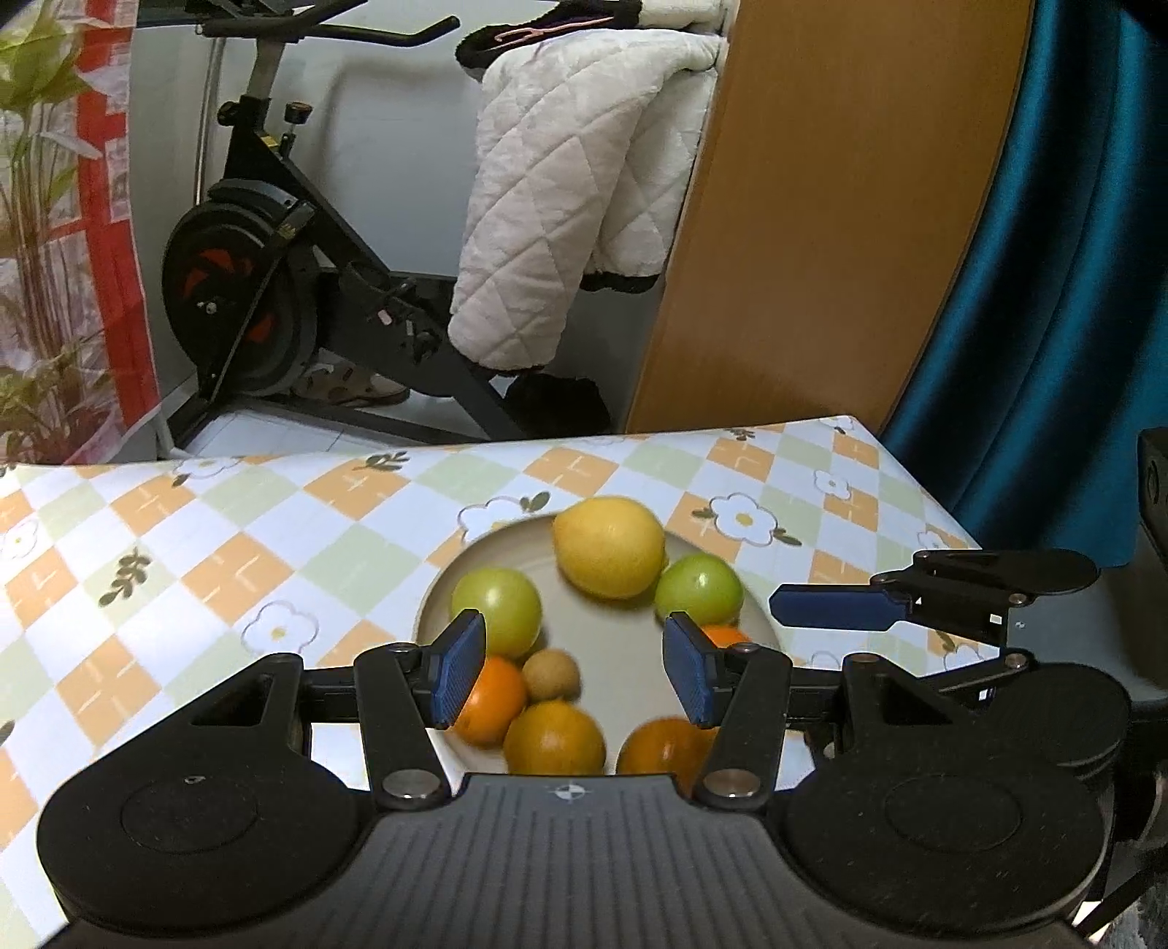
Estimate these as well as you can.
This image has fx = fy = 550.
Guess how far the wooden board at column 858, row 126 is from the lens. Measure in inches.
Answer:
Maybe 15.4 in.
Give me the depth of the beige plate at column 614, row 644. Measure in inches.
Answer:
11.5 in or so.
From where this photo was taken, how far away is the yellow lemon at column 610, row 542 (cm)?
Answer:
Looks like 28.9 cm.
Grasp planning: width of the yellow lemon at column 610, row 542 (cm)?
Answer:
Just about 6.0 cm.
